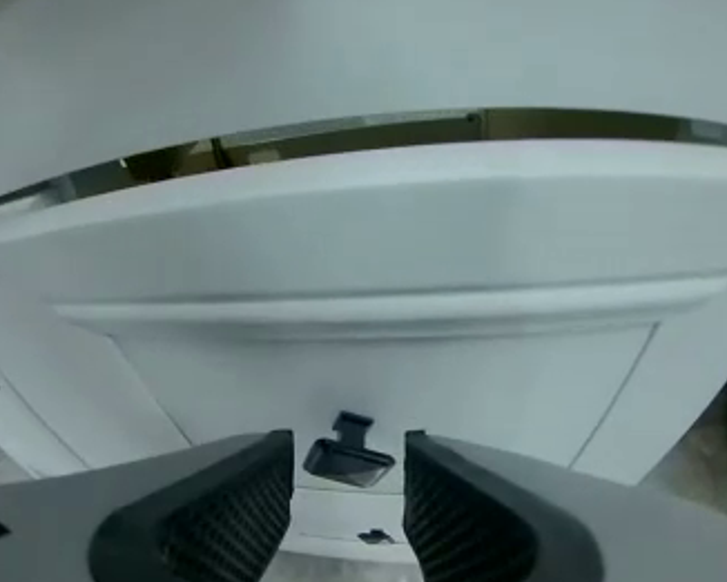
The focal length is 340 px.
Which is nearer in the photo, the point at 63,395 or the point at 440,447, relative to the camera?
the point at 440,447

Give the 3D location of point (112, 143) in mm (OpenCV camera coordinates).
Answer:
(-90, -52, 94)

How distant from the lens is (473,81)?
0.08 metres

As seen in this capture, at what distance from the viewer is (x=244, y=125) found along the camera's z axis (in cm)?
9.0

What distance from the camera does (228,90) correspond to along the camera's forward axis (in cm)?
8.3

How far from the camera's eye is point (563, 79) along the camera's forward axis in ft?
0.24

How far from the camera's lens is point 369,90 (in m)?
0.08

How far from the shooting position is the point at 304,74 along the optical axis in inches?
3.12

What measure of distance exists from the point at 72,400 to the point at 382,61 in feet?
1.04

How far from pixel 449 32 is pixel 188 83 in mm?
76

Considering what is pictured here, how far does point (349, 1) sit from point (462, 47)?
0.03 m

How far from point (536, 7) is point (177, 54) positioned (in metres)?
0.10

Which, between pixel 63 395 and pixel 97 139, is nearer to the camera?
pixel 97 139

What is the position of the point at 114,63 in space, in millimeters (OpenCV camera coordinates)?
(-79, -72, 77)

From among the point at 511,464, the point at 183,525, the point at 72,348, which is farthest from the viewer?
the point at 72,348

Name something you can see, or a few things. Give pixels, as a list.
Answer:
- small black handle [351,458]
- drawer [364,335]

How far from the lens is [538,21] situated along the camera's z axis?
6.4 cm

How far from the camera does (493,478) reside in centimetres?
7.5
